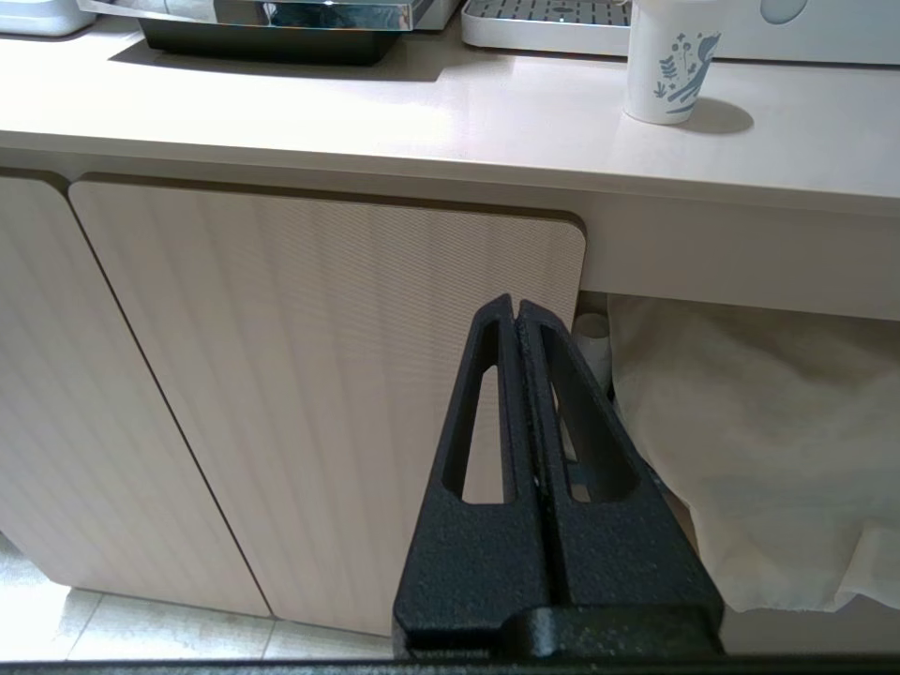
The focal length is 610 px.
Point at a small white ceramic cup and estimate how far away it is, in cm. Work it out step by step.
Pixel: (652, 95)
Opposite edges: (628, 56), (711, 63)
Span in the image = sqrt((711 - 628)^2 + (63 - 56)^2) = 83 px
True span ≈ 5.7 cm
Distance from the camera = focal length * true span / span in the image = 610 * 5.7 / 83 = 41.9 cm
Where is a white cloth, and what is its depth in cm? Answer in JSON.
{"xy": [847, 437], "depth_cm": 68.8}
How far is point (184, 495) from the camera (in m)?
0.777
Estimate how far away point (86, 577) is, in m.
1.031
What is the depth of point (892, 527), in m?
0.724
